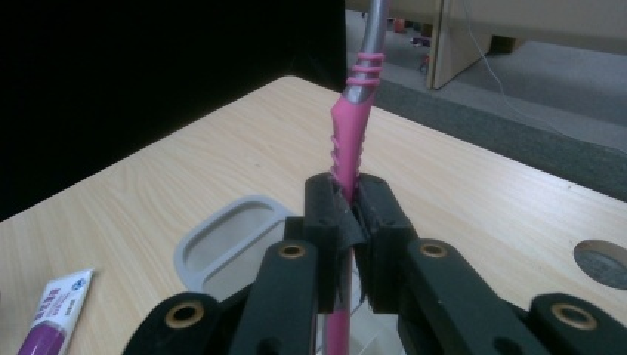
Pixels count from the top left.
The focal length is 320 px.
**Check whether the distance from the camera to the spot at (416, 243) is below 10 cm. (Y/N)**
Y

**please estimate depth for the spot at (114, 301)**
31.6 cm

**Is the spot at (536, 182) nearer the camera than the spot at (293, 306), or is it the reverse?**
the spot at (293, 306)

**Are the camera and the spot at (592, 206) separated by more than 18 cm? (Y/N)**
Y

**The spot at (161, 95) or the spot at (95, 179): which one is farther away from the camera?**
the spot at (161, 95)

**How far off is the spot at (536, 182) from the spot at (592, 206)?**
5.3 cm

